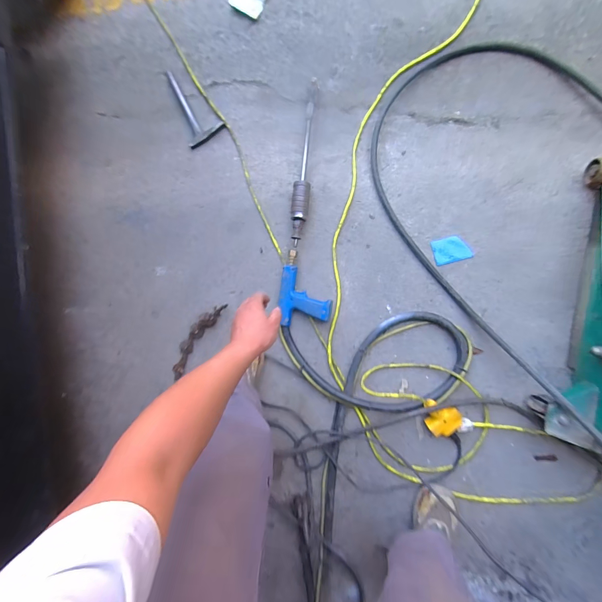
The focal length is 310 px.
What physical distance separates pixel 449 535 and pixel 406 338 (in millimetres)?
477

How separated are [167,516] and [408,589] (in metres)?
0.442

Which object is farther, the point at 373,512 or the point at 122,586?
the point at 373,512

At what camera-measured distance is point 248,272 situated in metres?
0.884

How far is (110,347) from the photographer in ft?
3.104

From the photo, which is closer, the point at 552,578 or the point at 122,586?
the point at 122,586

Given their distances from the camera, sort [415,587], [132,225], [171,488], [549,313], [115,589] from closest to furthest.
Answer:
1. [115,589]
2. [171,488]
3. [415,587]
4. [549,313]
5. [132,225]

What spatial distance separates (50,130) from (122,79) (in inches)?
11.88

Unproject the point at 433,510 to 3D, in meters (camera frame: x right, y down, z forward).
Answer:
(0.323, 0.511, 0.755)

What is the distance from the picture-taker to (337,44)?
2.787 ft

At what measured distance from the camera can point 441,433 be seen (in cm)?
76.7

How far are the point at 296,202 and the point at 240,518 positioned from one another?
2.289 feet

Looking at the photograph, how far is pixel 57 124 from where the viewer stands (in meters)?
1.024

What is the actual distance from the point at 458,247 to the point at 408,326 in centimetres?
23.7

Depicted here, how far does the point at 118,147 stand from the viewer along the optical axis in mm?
981

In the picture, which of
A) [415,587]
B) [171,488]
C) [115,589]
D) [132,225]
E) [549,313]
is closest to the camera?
[115,589]

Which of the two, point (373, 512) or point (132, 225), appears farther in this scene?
point (132, 225)

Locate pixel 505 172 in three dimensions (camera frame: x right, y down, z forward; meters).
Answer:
(0.530, -0.334, 0.802)

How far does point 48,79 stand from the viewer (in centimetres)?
102.4

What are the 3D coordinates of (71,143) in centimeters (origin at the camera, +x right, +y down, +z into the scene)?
(-74.9, -51.3, 100.7)

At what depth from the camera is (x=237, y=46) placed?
0.896 metres

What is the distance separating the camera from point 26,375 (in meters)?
0.712

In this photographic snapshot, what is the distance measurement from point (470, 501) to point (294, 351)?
1.942 ft
